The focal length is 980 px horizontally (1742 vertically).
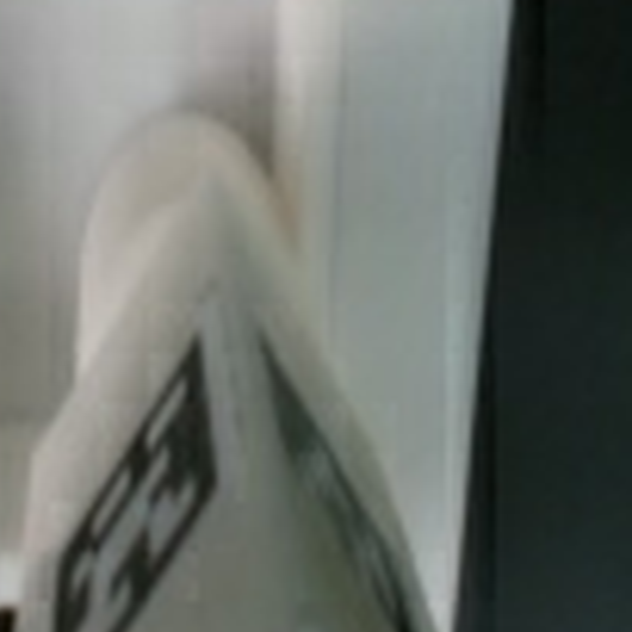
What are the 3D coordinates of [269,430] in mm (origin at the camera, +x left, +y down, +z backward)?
(4, 5, -83)

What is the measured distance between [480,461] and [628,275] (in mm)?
30

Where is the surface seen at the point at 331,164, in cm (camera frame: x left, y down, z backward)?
(-0.2, -1.1, -12.7)

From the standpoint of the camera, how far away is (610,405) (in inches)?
6.93

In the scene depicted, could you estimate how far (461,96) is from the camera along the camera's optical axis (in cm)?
12.7

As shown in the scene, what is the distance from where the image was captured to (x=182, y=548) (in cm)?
8.0

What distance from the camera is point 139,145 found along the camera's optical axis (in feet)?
0.48

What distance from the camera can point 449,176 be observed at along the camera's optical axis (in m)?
0.13

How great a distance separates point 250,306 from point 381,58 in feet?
0.11

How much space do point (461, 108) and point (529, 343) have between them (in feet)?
0.16

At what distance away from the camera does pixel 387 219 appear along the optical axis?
0.13 metres

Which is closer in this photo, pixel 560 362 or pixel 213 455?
pixel 213 455

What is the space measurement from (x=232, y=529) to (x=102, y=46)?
0.261 ft

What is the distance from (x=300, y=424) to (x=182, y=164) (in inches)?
2.11

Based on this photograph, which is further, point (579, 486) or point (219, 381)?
point (579, 486)

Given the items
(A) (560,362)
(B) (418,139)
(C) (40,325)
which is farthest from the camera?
(A) (560,362)

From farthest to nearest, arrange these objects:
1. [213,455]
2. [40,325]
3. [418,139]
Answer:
1. [40,325]
2. [418,139]
3. [213,455]

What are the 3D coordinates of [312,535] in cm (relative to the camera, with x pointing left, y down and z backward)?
(0.0, 0.9, -7.5)

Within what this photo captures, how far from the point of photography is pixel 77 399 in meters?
0.12

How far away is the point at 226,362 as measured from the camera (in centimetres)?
9.1

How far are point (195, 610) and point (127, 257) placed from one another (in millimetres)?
63

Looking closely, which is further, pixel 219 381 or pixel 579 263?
pixel 579 263

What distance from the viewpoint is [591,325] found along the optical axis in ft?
0.56
